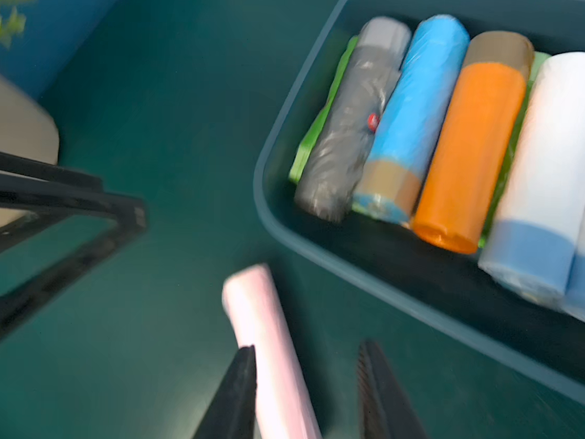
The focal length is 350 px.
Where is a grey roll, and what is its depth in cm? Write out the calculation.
Location: (332, 171)
Opposite edges: (316, 215), (391, 19)
Size in pixels = sqrt((391 - 316)**2 + (215 - 19)**2) = 210 px
Physical size ~ 16.1 cm
Depth = focal length * physical size / size in pixels = 350 * 16.1 / 210 = 26.8 cm
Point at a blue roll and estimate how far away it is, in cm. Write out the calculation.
Location: (385, 197)
Opposite edges: (378, 218), (450, 16)
Size in pixels = sqrt((450 - 378)**2 + (218 - 16)**2) = 214 px
Physical size ~ 15.6 cm
Depth = focal length * physical size / size in pixels = 350 * 15.6 / 214 = 25.5 cm
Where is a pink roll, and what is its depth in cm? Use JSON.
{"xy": [287, 423], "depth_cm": 24.7}
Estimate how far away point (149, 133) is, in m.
0.42
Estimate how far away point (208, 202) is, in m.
0.37
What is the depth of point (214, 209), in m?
0.36
